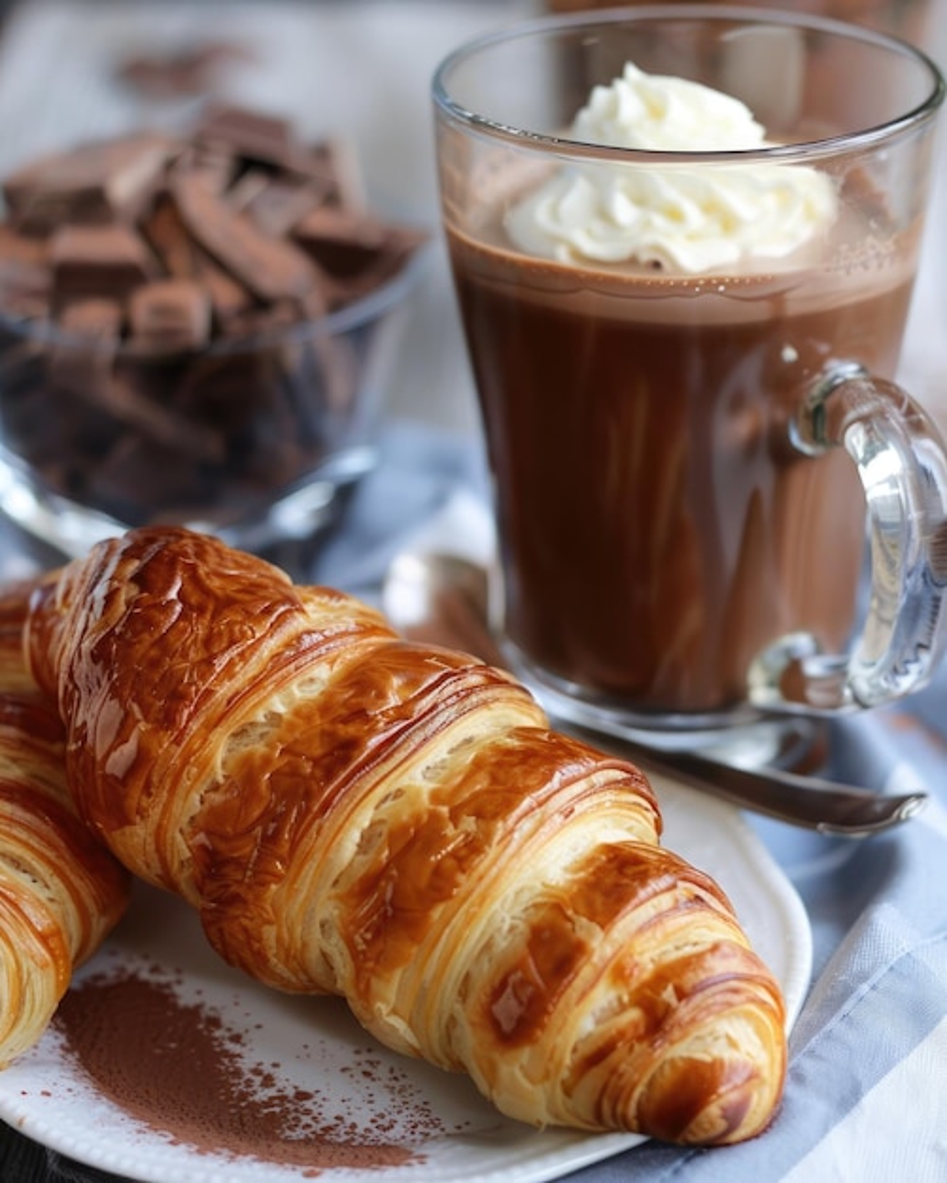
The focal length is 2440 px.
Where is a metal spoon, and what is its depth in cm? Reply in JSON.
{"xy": [768, 790], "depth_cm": 44.8}
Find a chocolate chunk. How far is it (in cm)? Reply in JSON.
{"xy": [244, 244], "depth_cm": 54.8}
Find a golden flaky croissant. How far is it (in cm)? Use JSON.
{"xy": [407, 841], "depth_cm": 37.8}
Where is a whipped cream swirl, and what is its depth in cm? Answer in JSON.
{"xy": [673, 191], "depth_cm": 42.9}
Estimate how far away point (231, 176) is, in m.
0.586
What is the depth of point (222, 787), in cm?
39.0
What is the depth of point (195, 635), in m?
0.394
